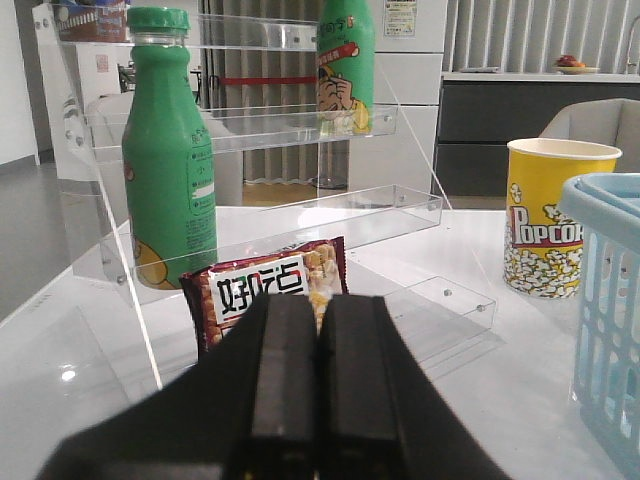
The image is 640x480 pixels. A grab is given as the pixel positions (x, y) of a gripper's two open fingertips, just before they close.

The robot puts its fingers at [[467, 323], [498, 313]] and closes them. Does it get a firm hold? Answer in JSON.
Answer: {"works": true}

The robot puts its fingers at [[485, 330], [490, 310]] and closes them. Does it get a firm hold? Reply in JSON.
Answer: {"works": true}

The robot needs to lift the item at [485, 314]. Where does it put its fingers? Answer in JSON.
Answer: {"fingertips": [[457, 312], [511, 326]]}

